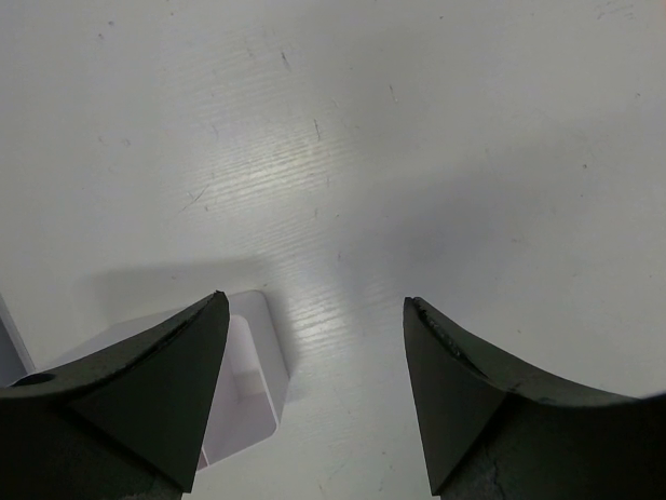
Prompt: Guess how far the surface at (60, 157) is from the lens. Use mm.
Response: Close to 341 millimetres.

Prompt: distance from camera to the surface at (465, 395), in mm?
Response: Somewhere near 83 millimetres.

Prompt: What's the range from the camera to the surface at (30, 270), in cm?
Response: Around 35.7 centimetres.

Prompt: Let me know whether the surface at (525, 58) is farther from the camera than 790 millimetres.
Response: No

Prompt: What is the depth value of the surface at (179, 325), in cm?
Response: Somewhere near 11.1 centimetres.

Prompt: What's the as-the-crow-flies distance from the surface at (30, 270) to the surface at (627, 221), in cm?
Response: Approximately 49.8 centimetres.

